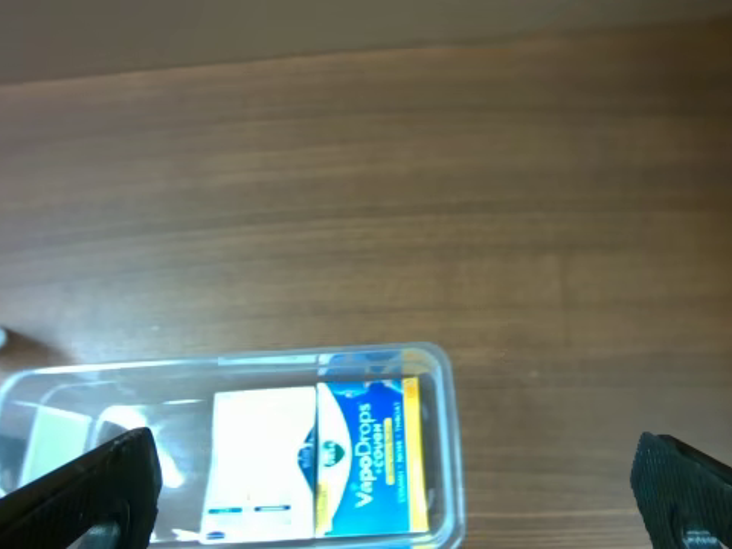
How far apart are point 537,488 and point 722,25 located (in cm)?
56.4

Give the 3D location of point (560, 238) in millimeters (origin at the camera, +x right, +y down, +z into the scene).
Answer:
(186, -34, 457)

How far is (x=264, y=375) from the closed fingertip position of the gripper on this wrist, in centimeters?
30.9

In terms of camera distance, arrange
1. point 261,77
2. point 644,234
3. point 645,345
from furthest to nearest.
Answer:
point 261,77, point 644,234, point 645,345

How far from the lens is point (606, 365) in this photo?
403 millimetres

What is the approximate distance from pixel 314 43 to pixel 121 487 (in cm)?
58.6

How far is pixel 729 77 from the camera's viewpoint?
19.95 inches

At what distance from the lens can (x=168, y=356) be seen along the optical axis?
1.524ft

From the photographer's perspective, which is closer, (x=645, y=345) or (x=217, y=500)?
(x=217, y=500)

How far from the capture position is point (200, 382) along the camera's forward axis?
0.409 m

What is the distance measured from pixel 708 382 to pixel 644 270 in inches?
4.26

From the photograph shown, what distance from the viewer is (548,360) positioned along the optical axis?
0.412m

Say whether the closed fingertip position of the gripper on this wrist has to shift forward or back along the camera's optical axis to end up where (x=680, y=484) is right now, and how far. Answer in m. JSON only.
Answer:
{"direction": "back", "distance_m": 0.019}

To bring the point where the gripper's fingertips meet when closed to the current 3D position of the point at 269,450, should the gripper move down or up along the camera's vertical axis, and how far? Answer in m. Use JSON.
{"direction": "down", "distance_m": 0.096}

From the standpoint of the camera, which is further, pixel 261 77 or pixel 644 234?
pixel 261 77

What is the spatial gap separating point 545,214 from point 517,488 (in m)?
0.252

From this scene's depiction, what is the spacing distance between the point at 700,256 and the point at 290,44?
496 millimetres

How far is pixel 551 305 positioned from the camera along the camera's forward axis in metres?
0.432

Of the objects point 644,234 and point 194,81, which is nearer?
point 644,234

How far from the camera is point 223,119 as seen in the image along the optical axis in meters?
0.577

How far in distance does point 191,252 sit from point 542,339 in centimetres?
34.7

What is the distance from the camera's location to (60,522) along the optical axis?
71mm

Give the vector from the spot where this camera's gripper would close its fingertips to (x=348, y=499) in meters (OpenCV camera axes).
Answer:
(-0.020, 0.126, 0.260)

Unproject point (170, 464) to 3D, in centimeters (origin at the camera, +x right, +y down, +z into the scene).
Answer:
(-16.1, 15.7, 42.3)

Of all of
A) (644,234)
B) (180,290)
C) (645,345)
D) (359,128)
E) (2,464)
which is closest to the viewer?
(2,464)

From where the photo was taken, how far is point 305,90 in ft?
1.901

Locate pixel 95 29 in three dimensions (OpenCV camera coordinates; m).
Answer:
(-0.300, -0.273, 0.573)
